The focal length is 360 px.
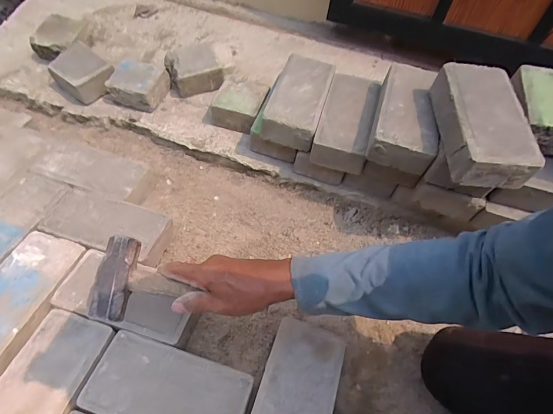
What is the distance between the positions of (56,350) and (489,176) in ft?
2.162

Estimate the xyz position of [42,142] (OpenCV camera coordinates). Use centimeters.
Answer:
(-50.0, -13.9, 76.8)

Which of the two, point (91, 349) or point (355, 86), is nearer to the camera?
point (91, 349)

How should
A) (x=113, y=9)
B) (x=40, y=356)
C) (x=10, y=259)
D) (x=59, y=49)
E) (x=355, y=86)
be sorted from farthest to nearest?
(x=113, y=9)
(x=59, y=49)
(x=355, y=86)
(x=10, y=259)
(x=40, y=356)

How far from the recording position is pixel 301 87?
72.6 cm

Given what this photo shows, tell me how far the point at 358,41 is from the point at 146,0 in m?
0.626

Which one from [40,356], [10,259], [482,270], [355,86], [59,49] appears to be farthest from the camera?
[59,49]

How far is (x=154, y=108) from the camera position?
82.8 centimetres

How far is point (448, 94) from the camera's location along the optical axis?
0.581m

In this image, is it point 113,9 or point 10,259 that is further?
point 113,9

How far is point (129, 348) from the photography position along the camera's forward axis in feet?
1.656

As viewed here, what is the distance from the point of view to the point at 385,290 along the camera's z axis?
382mm

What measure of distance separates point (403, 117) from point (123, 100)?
23.94 inches

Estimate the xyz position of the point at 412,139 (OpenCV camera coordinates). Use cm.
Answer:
(22.6, -11.2, 59.9)

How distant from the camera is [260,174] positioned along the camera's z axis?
78.4 centimetres

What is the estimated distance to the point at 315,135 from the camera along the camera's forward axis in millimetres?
663

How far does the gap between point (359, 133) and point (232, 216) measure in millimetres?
298

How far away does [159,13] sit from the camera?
101.2cm

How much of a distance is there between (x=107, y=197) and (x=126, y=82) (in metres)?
0.272

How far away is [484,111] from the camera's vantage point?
563mm

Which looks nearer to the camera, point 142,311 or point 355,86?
point 142,311

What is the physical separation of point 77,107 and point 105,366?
60.7 cm

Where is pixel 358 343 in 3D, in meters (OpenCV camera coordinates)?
(0.141, 0.235, 0.617)
